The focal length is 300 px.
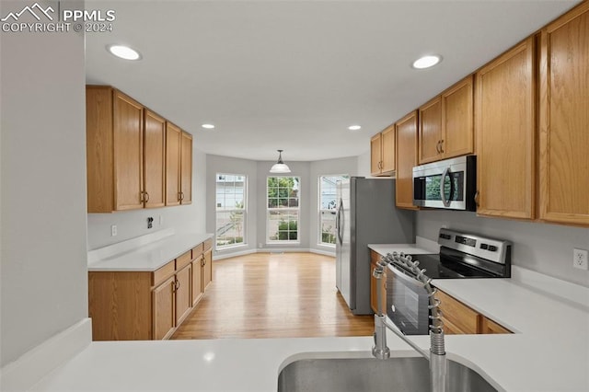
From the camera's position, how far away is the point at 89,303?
93.0 inches

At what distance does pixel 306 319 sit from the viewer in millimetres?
3447

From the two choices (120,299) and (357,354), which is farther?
(120,299)

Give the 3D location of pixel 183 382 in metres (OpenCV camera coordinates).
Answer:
(-0.32, 0.54, 0.86)

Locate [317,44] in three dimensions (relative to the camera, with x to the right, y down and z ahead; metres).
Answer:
(0.13, -0.86, 1.68)

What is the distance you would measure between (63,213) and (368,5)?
1471 mm

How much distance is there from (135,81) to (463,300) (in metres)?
2.68

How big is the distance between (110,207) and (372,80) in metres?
2.29

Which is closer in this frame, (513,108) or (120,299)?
(513,108)

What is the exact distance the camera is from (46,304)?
2.92 ft

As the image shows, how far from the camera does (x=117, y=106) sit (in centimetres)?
244

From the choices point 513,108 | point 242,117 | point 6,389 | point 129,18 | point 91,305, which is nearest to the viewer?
point 6,389

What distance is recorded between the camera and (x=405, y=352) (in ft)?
3.51

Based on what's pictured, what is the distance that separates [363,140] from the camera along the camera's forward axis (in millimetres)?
4570

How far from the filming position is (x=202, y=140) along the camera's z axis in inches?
181

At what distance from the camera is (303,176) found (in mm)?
7309

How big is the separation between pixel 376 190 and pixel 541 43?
2227mm

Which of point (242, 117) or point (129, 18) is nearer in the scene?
point (129, 18)

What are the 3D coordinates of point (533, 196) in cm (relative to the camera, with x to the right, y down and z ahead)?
(128, 0, 159)

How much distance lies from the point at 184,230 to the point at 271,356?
4.41 meters

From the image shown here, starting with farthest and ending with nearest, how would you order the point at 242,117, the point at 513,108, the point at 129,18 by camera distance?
the point at 242,117, the point at 513,108, the point at 129,18

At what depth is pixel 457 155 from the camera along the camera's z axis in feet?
7.45

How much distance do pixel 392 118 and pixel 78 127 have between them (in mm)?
2973
